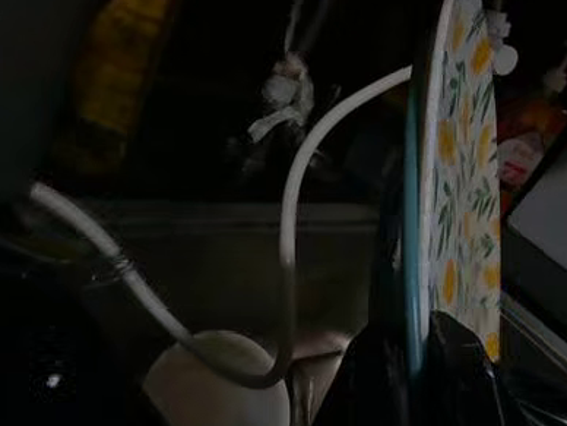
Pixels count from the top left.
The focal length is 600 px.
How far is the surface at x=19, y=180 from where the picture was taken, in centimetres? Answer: The surface at x=19, y=180 sits about 36.0cm away.
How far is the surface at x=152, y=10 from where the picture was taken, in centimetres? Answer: The surface at x=152, y=10 sits about 39.6cm away.
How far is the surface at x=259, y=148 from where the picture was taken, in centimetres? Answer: The surface at x=259, y=148 sits about 55.1cm away.
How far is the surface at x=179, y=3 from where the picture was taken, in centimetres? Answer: The surface at x=179, y=3 sits about 40.2cm away.
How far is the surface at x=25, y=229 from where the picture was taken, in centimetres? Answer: The surface at x=25, y=229 sits about 37.7cm away.
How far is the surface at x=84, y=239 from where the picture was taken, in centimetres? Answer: The surface at x=84, y=239 sits about 40.8cm away.
